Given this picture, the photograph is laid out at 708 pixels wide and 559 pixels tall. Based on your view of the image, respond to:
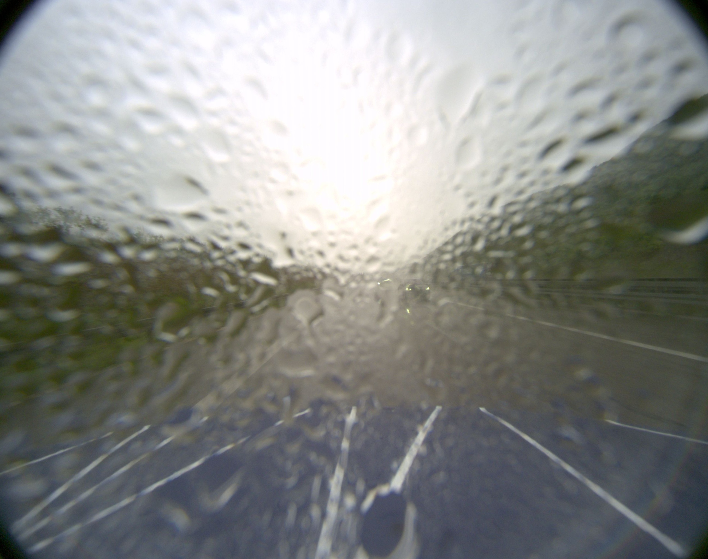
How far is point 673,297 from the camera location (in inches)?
332

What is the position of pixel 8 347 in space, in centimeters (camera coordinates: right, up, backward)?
(-850, -161, -609)

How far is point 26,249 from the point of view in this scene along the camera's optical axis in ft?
33.7

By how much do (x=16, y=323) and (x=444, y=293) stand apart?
47.8 ft

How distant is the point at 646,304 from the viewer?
9345 mm

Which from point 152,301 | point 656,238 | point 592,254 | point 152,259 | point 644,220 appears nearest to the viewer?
point 152,301

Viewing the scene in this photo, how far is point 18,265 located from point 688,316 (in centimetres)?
2311

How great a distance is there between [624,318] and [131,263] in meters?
23.9

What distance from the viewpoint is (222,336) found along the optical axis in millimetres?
7851

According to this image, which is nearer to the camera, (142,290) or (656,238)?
(142,290)

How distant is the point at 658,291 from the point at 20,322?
2218cm

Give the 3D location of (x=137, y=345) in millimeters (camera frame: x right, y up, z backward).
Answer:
(-6927, -2015, -7908)

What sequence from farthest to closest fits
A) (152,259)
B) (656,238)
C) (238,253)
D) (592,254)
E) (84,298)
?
1. (592,254)
2. (656,238)
3. (238,253)
4. (152,259)
5. (84,298)

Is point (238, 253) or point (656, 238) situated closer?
point (238, 253)

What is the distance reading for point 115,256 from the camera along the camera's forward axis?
14.0 metres

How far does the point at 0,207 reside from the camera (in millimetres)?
10546

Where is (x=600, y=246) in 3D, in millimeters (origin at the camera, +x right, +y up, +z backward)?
(38993, 5670, -39488)

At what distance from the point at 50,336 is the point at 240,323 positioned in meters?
5.03

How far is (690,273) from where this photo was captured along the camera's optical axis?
2485cm

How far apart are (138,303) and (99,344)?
7.33 metres

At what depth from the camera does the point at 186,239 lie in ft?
71.1

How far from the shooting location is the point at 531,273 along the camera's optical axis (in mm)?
49068

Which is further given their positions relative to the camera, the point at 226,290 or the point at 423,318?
the point at 226,290
